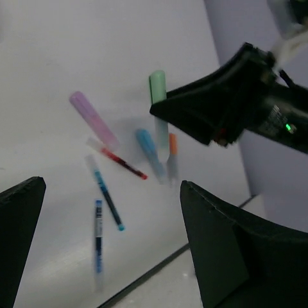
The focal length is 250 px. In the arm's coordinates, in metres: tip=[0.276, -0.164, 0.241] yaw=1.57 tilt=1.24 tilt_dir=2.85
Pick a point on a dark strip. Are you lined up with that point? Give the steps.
Dark strip: pixel (153, 273)
Going straight down, the gripper lands at: (2, 202)
Error right in the image: about 0.276 m
Error up in the image: about -0.116 m
Image right, in the arm's axes = (cos(yaw), sin(yaw)) = (cos(1.57), sin(1.57)) = (0.001, 1.000)
Image up, in the arm's axes = (-sin(yaw), cos(yaw)) = (-1.000, 0.001)
Move = error right * image right + error up * image up = 0.276 * (0.001, 1.000) + (-0.116) * (-1.000, 0.001) = (0.116, 0.276) m
Goal = tip + move = (0.276, -0.164) + (0.116, 0.276) = (0.392, 0.112) m
Length of the move = sqrt(0.116^2 + 0.276^2) = 0.299 m
Lined up (within 0.02 m)? 0.299 >= 0.02, so no
